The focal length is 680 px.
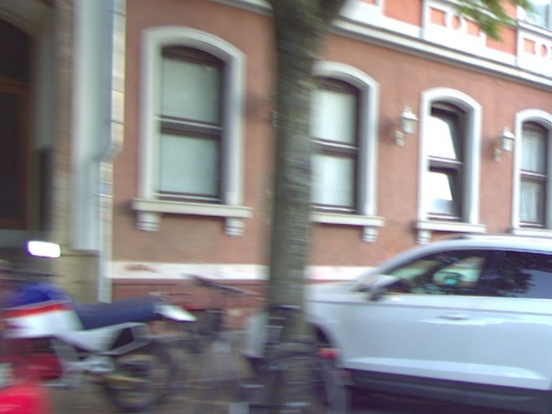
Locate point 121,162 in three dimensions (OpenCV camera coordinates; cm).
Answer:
(-189, -52, 923)

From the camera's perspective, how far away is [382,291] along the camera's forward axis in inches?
219

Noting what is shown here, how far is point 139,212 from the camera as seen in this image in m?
9.25

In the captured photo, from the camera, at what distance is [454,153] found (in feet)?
39.4

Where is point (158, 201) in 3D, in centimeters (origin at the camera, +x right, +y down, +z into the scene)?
(-146, -5, 927)

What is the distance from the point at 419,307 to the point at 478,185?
7.05 metres

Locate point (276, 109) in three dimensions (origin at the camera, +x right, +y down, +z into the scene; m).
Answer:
(0.03, -0.65, 4.88)

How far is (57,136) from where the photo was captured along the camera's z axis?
29.2 feet

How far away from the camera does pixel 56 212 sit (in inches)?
347

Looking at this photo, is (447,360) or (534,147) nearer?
(447,360)

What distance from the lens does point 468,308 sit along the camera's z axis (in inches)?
204

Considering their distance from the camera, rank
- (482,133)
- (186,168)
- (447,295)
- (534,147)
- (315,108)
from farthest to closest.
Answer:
1. (534,147)
2. (482,133)
3. (186,168)
4. (447,295)
5. (315,108)

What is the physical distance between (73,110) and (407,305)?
526cm

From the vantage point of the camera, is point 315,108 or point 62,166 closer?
point 315,108

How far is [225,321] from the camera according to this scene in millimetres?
5113

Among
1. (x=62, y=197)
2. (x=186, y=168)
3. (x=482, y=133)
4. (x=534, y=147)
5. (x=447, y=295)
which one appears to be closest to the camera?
(x=447, y=295)

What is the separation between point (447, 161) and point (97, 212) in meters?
5.94

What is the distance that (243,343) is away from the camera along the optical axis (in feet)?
16.1

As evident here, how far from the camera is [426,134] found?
11.4 metres

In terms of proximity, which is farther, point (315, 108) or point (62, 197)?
point (62, 197)

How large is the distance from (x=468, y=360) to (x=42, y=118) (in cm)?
683

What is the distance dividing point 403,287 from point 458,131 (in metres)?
7.30

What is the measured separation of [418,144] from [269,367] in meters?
7.33
